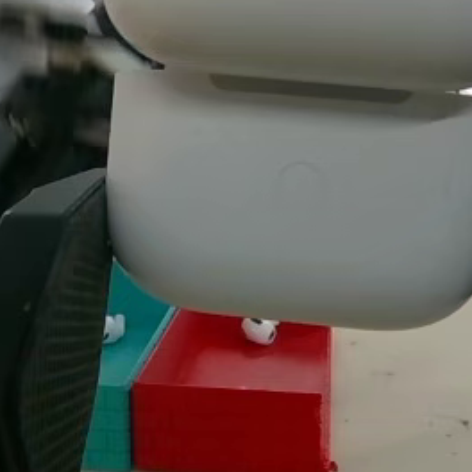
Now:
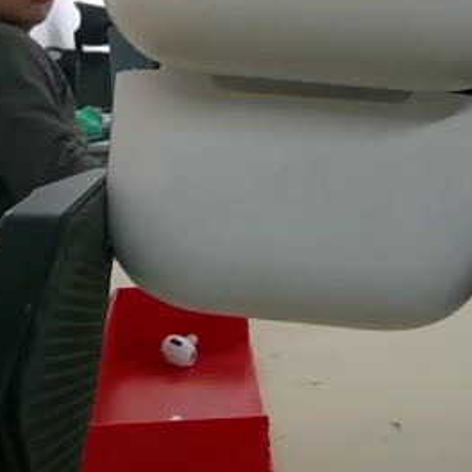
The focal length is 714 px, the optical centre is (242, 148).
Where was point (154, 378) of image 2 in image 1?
[231, 352]
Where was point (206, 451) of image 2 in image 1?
[259, 421]
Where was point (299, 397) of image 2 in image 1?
[370, 385]
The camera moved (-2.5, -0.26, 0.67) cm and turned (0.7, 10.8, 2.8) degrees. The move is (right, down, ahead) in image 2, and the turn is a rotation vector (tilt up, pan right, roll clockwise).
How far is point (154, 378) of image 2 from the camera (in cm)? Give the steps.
Same point in image 1: (231, 352)
Lens distortion: small
With the camera's turn undone = (231, 352) rotated by (-0.7, -10.8, -2.8) degrees = (105, 369)
Shift in x = 105 − 154 = -49 px
Pixels from centre = 105 − 242 = -137 px
Depth = (focal length × move right − pixels from centre × move ahead) / shift = (714 × (-2.5) − (-137) × 0.67) / (-49) = (-1785 − (-91.79)) / (-49) = -1693.21 / (-49) = 34.6 cm
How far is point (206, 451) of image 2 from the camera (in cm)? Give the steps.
Same point in image 1: (259, 421)
Lens distortion: small
With the camera's turn undone = (259, 421) rotated by (-0.7, -10.8, -2.8) degrees = (137, 436)
Shift in x = 137 − 206 = -69 px
Pixels from centre = 137 − 242 = -105 px
Depth = (focal length × move right − pixels from centre × move ahead) / shift = (714 × (-2.5) − (-105) × 0.67) / (-69) = (-1785 − (-70.35)) / (-69) = -1714.65 / (-69) = 24.9 cm
